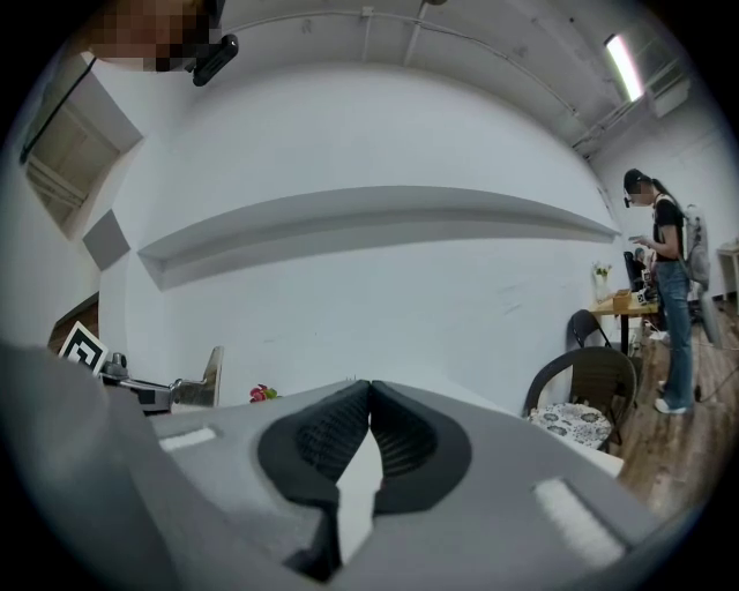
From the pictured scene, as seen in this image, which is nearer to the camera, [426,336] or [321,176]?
[321,176]

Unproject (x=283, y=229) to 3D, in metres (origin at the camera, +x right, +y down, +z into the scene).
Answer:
(-0.347, -0.258, 0.630)

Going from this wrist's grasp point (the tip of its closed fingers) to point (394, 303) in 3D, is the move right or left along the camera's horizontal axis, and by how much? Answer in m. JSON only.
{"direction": "right", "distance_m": 0.097}

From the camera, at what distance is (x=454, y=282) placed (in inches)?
27.71

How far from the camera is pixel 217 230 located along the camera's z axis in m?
0.52

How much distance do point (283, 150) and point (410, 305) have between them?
781 mm

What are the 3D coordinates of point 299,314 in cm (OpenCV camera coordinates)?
(-25.5, 7.5, 60.0)

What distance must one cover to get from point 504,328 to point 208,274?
52.89 inches

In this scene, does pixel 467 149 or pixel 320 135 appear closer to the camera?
pixel 320 135

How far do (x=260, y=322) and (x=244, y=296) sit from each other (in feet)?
0.40

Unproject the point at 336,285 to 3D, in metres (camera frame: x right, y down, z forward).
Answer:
(-0.125, -0.030, 0.633)

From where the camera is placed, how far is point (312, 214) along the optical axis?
613 mm

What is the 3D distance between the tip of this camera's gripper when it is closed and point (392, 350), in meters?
0.55

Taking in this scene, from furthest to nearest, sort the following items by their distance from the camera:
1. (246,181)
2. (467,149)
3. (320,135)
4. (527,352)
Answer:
(527,352) > (467,149) > (320,135) > (246,181)

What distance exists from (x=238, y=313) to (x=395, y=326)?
1.965 ft

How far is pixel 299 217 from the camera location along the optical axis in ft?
2.02

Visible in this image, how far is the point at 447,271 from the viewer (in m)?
0.71

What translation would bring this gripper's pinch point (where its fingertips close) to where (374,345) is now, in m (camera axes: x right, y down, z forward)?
(0.022, 0.137, 0.516)

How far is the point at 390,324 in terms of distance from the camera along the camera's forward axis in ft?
2.10

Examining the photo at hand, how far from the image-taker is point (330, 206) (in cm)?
59.1

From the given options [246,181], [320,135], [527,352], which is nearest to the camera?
[246,181]

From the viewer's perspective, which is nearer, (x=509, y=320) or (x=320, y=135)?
(x=320, y=135)

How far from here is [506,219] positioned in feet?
2.68

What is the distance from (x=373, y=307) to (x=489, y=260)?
61.7 centimetres

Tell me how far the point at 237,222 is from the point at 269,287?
0.28 m

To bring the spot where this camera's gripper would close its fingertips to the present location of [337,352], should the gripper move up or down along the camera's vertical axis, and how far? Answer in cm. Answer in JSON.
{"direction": "down", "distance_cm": 15.8}

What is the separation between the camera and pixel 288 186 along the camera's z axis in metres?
0.49
